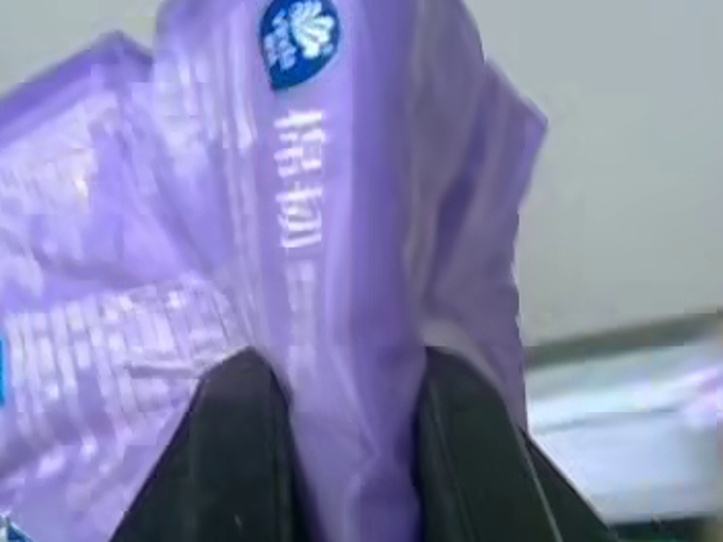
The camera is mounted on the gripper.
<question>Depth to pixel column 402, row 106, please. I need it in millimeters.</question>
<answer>~90 millimeters.</answer>
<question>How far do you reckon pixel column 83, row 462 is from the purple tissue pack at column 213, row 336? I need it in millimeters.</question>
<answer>~29 millimeters.</answer>
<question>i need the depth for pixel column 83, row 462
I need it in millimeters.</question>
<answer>~115 millimeters.</answer>
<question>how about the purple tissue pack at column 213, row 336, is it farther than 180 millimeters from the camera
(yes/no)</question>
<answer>No.</answer>
